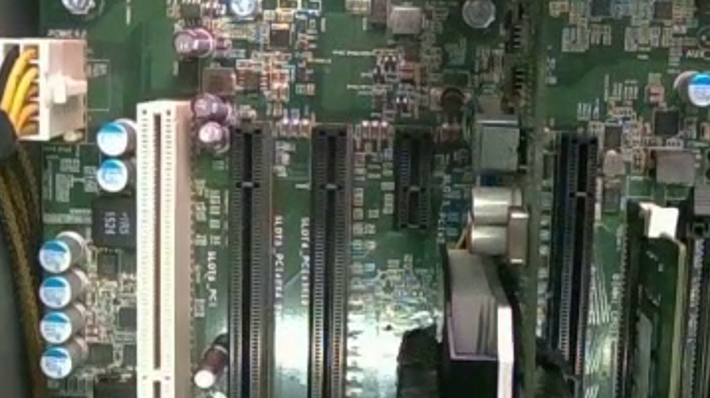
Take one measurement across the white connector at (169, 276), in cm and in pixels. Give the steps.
Actual size ≈ 1.3 cm
Edges: (137, 276), (191, 276)
Size in the image = 191 − 137 = 54 px
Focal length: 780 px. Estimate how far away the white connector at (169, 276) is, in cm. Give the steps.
Depth = focal length × actual size ÷ size in the image = 780 × 1.3 ÷ 54 = 18.8 cm
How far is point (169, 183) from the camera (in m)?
0.188
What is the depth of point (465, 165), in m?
0.200
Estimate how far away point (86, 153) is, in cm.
19.7
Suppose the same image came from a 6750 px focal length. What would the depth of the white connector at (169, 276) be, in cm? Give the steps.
Depth = focal length × actual size ÷ size in the image = 6750 × 1.3 ÷ 54 = 162.5 cm
